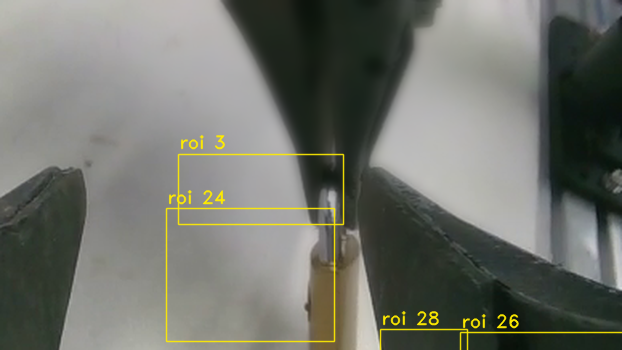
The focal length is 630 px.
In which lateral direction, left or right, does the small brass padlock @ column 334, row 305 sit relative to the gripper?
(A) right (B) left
A

